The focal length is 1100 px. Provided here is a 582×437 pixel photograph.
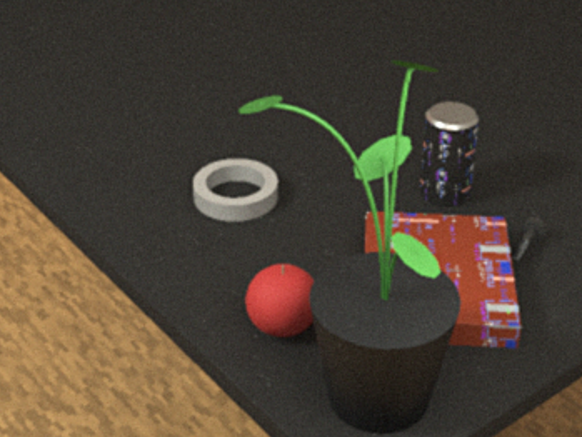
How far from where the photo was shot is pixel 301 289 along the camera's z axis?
1.171 m

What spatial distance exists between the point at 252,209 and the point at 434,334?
424mm

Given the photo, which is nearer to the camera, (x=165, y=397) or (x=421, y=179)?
(x=421, y=179)

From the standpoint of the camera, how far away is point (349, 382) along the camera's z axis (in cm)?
105.1

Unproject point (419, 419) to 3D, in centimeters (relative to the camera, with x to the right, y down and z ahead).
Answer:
(12.8, 20.0, 110.4)

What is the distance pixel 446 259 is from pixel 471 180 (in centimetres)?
17.2

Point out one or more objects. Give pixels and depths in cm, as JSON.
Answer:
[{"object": "bolt", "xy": [531, 234], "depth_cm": 132.8}, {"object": "can", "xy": [449, 154], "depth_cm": 135.9}]

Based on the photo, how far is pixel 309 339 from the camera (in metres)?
1.206

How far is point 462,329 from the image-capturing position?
1.183 meters

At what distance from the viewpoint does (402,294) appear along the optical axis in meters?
1.062

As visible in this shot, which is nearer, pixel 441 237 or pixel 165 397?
pixel 441 237

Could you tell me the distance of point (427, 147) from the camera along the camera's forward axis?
4.511 feet

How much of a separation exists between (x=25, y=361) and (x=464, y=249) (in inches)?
44.28

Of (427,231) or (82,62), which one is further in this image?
(82,62)

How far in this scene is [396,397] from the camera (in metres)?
1.053

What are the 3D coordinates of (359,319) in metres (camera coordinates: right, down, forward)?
(0.064, 0.094, 1.033)

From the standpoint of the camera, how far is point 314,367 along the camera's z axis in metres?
1.170

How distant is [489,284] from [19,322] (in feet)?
4.111
